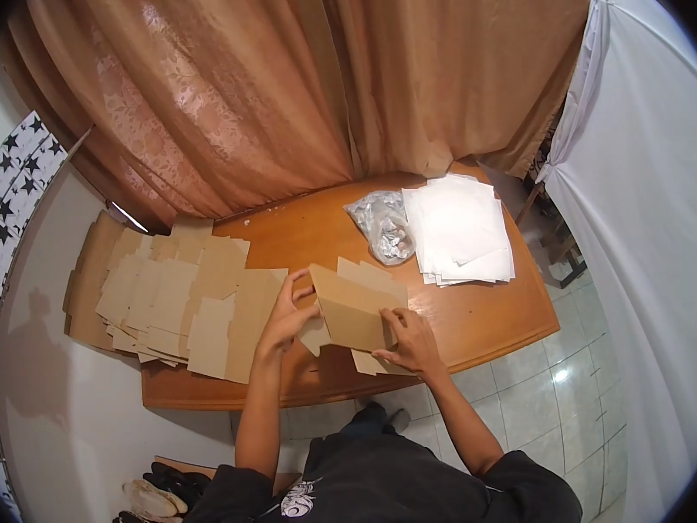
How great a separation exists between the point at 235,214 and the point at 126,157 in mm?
536

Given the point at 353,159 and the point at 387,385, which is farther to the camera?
the point at 353,159

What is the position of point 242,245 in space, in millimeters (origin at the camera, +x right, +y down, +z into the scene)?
(-396, -59, 950)

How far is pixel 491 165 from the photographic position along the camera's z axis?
1043mm

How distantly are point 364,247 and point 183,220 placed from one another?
759 millimetres

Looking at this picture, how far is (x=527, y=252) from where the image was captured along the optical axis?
760 mm

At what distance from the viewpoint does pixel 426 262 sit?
0.806m

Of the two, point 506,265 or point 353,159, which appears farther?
point 353,159

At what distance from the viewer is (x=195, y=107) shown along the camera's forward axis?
1.808 ft

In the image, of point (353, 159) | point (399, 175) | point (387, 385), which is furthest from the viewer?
point (399, 175)

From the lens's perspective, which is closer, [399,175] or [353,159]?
[353,159]

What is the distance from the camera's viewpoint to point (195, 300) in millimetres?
820

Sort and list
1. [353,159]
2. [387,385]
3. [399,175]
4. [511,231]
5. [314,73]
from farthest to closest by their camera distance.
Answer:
1. [399,175]
2. [353,159]
3. [511,231]
4. [387,385]
5. [314,73]

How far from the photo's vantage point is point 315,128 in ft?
2.503

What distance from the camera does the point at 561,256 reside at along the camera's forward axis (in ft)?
4.473

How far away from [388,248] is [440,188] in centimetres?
31.7

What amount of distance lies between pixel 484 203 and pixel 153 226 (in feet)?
4.413

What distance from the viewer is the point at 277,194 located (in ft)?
3.311

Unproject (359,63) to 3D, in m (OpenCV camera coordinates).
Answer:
(0.034, -0.530, 0.577)

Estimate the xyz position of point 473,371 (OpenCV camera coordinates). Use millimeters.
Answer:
(631, 549, 1163)

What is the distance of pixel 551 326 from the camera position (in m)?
0.666

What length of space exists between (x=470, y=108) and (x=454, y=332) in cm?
74.9

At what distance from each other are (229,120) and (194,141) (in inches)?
4.82
